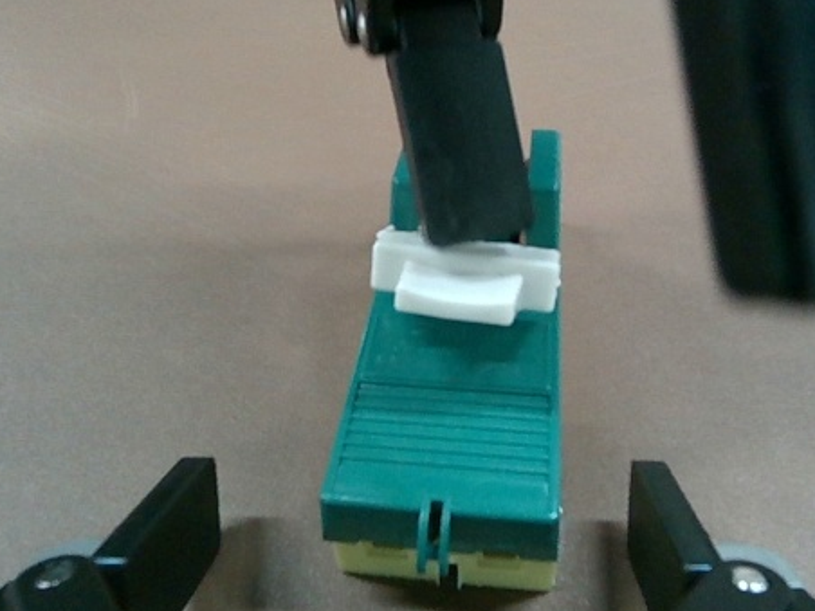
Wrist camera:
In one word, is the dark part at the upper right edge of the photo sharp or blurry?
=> Blurry
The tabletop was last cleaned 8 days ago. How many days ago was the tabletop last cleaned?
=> The tabletop was last cleaned 8 days ago.
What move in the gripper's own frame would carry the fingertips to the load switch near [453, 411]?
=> 8 mm right, 31 mm up and 26 mm back to get there.
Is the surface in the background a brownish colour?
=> Yes, the surface is a brownish colour.
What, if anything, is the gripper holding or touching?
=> It isn't clearly gripping anything, but one black finger is over or against the white piece on the green object.
